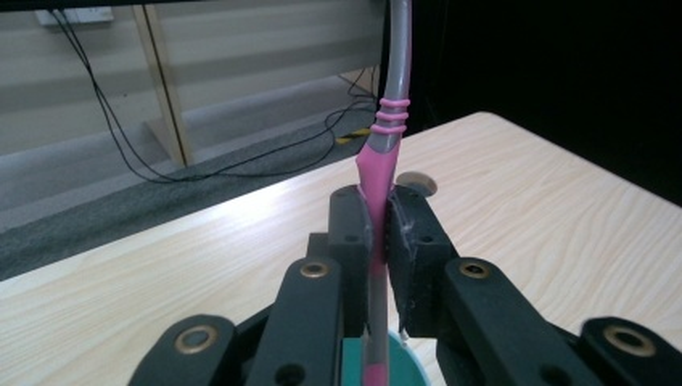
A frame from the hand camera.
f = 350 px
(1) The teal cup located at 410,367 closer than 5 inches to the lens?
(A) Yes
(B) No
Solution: (B)
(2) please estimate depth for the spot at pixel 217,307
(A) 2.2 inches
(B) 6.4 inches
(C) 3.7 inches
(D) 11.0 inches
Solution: (D)
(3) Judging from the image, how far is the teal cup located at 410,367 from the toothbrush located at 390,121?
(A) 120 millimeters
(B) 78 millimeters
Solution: (A)
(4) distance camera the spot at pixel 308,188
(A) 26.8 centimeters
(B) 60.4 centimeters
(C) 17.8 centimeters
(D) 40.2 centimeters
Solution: (D)
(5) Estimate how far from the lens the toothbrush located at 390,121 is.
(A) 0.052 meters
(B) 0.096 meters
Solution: (B)
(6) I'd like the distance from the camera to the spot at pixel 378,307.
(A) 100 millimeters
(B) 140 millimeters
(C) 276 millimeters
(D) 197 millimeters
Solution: (A)
